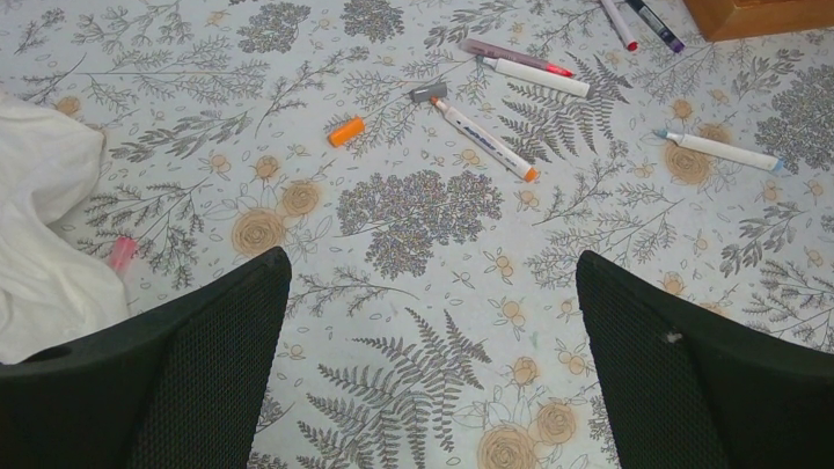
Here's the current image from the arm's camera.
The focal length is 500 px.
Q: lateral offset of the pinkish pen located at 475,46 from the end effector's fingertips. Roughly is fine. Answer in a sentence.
The sideways correction needed to align the end effector with the pinkish pen located at 475,46 is 3 centimetres to the right.

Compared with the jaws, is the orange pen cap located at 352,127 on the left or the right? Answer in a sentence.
Horizontally, the orange pen cap located at 352,127 is offset from the gripper to the left.

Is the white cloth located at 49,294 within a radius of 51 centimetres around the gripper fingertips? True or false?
True.

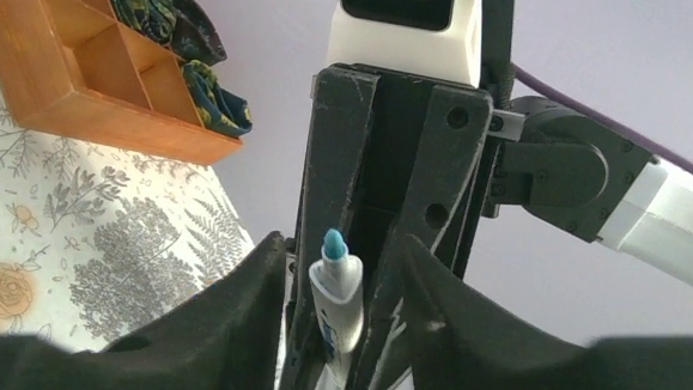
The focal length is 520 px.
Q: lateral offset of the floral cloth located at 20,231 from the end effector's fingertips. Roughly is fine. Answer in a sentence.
The sideways correction needed to align the end effector with the floral cloth located at 20,231 is 19 centimetres to the left.

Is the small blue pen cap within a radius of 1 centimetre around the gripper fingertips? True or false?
False.

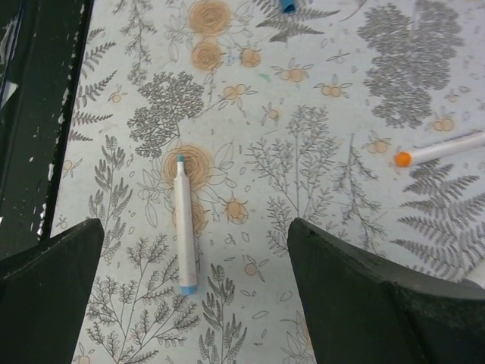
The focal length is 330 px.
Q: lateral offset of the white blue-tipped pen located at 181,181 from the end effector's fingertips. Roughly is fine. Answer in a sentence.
The sideways correction needed to align the end effector with the white blue-tipped pen located at 181,181 is 1 centimetre to the left.

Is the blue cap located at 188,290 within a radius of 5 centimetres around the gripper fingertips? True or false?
False.

